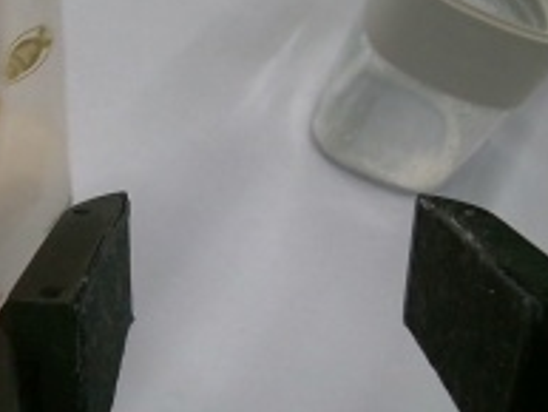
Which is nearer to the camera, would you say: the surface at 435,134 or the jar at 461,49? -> the jar at 461,49
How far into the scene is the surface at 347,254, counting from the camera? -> 27.7 centimeters
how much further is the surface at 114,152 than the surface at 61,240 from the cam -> 18.2 centimeters
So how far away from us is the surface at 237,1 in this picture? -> 34.2 centimeters
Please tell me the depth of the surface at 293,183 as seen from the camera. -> 28.9 centimeters
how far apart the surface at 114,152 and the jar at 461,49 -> 14.6 centimeters
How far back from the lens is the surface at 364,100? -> 26.5 centimeters
